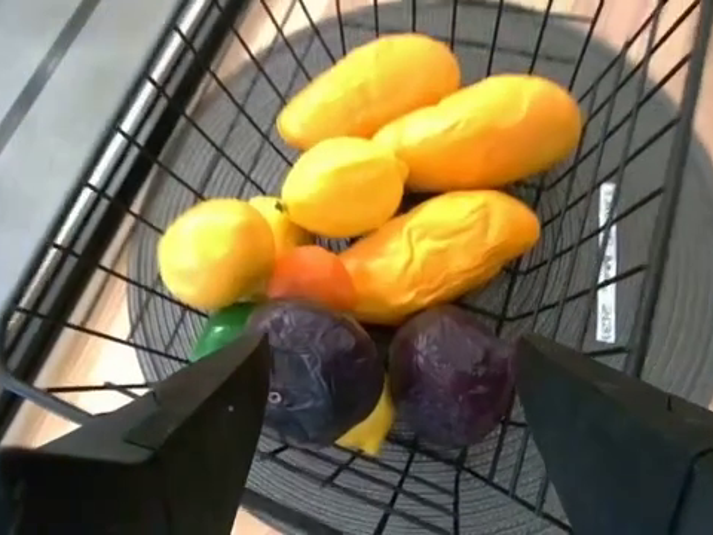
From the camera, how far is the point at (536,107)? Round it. 24 centimeters.
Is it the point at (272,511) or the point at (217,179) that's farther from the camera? The point at (217,179).
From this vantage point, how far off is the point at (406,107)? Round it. 27 centimeters.
